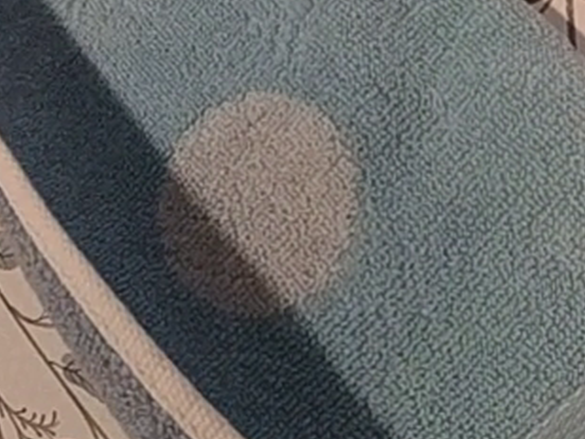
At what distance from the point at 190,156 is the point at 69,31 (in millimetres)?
55

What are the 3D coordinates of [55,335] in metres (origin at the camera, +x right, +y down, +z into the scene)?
(-0.060, 0.028, 0.154)

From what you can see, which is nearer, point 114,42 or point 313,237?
point 313,237

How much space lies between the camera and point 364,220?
124 millimetres

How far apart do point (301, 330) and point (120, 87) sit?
7.3 centimetres

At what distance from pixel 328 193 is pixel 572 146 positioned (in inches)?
1.89

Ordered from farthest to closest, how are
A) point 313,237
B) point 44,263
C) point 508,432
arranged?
point 44,263 → point 313,237 → point 508,432

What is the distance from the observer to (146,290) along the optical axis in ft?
0.45

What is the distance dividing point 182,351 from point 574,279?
0.261ft

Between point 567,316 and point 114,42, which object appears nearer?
point 567,316

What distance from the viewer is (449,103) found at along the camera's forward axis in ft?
0.40

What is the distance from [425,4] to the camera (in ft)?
0.42

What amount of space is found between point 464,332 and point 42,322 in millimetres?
105

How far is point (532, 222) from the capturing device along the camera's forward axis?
11.2 centimetres

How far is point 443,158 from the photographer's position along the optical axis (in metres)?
0.12

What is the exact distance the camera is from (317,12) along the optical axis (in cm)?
13.5

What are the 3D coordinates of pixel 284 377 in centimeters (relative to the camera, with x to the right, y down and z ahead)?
(-0.2, 3.1, 12.4)

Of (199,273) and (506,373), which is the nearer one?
(506,373)

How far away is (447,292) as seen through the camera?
116mm

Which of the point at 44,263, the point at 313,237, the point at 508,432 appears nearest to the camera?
the point at 508,432

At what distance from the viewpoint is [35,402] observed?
15.4 centimetres

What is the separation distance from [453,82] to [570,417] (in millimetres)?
67

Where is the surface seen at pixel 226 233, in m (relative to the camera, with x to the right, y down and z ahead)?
(-0.014, 0.003, 0.133)
